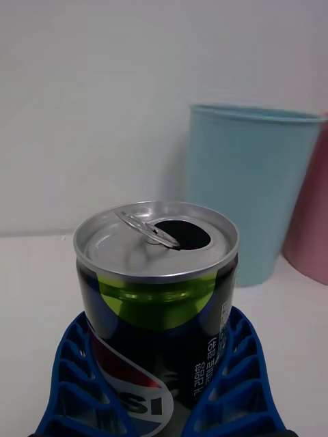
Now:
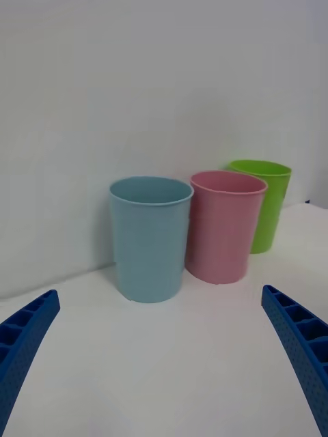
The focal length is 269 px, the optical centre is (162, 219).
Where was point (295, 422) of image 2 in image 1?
out of view
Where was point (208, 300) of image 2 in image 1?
[314, 306]
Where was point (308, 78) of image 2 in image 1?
out of view
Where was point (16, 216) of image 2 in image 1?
[74, 131]
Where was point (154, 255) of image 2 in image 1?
[240, 211]
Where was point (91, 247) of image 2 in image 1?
[159, 197]
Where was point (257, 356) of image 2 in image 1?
out of view
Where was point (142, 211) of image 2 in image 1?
[234, 128]
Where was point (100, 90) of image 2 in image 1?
out of view
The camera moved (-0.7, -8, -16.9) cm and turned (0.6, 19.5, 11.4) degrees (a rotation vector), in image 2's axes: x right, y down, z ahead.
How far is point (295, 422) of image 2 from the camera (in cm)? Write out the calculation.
Same point in image 1: out of view, so can't triangulate
Depth ≈ 34.6 cm
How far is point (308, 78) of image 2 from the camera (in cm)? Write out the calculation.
Same point in image 1: out of view, so can't triangulate
Depth ≈ 80.0 cm
